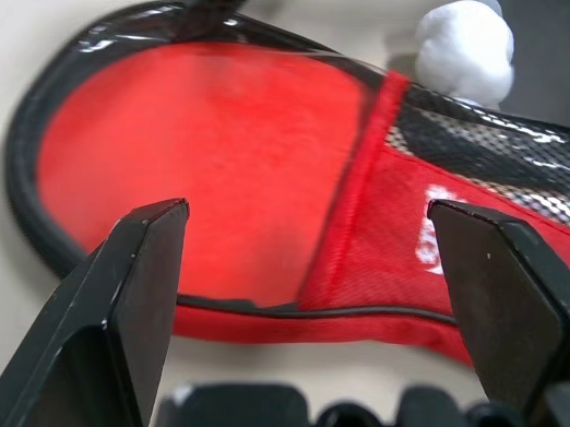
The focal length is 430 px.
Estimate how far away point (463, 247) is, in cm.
8.9
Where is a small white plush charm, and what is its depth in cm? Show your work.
Location: (465, 55)
Opposite edges: (418, 54), (512, 54)
Size in the image = 512 - 418 = 94 px
Physical size ~ 5.2 cm
Depth = focal length * physical size / size in the image = 430 * 5.2 / 94 = 23.8 cm
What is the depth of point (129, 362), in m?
0.063
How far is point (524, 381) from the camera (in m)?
0.068
